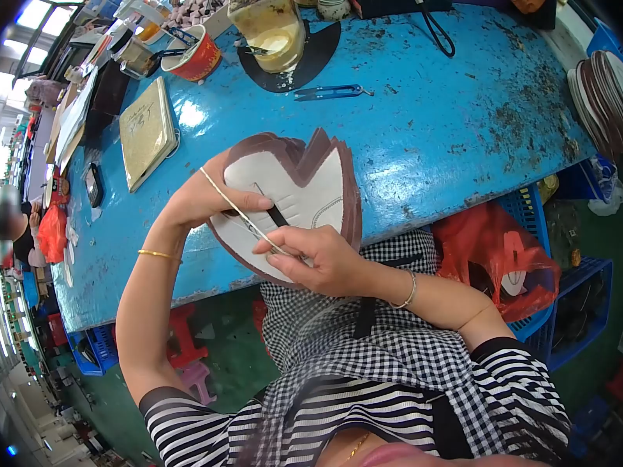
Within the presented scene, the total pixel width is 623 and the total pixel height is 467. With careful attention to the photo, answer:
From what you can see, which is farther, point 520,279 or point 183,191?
point 520,279

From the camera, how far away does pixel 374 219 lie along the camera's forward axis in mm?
321

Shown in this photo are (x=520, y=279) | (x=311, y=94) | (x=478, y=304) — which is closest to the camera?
(x=478, y=304)

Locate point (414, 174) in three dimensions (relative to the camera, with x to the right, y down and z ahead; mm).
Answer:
(143, -83, 306)

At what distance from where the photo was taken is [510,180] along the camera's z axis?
0.875ft

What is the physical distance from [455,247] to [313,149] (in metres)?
0.356

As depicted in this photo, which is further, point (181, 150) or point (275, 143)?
point (181, 150)

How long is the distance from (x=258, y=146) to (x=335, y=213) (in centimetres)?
12.0

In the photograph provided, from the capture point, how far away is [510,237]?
477mm

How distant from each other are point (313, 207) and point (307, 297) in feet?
0.782

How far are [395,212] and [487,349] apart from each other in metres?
0.220

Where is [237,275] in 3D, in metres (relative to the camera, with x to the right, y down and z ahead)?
(-0.122, 0.069, 0.376)

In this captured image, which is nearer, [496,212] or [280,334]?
[280,334]

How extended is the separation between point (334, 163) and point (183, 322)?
4.622ft

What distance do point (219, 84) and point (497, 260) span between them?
2.239ft

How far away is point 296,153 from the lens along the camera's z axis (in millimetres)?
268

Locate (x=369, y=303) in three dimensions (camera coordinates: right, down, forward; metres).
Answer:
(0.092, 0.111, 0.362)

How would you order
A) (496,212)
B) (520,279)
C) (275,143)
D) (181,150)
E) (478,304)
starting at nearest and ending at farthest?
(275,143)
(478,304)
(181,150)
(520,279)
(496,212)

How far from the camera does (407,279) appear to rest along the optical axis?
27.5cm

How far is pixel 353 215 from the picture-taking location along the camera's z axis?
12.24 inches

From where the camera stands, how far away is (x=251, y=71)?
14.16 inches

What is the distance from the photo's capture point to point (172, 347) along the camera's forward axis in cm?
143.1

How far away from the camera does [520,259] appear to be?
45.0 centimetres
